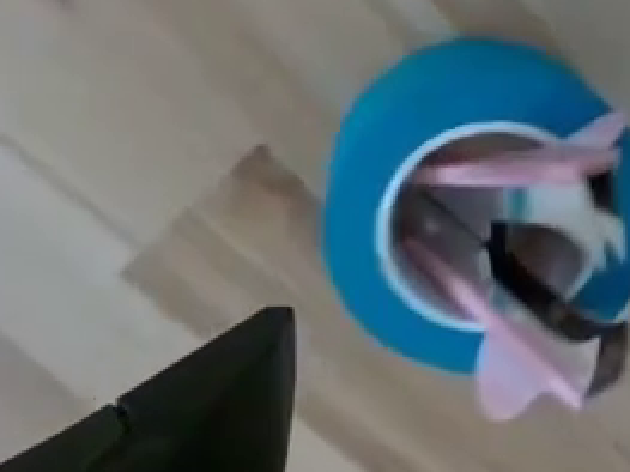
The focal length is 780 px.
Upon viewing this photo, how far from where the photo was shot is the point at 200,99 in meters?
0.17

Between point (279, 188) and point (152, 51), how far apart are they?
0.04 meters

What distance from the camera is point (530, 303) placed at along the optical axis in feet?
0.45

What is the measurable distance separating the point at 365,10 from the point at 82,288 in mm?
90

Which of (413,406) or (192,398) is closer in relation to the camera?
(192,398)

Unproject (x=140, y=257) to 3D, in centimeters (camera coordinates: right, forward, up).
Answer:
(-3.9, 18.2, -0.5)

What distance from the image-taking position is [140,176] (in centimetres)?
17.4

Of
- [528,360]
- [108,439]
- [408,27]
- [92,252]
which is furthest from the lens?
[92,252]

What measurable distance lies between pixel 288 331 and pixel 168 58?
0.266ft

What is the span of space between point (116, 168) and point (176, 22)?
1.37 inches

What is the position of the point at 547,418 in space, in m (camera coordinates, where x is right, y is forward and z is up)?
(0.059, 0.192, -0.046)

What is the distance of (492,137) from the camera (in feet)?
0.46

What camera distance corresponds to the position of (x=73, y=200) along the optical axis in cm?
17.8

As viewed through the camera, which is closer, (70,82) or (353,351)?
(70,82)

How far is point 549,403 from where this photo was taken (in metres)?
0.19

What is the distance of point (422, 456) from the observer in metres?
0.20

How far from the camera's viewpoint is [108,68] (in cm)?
16.6
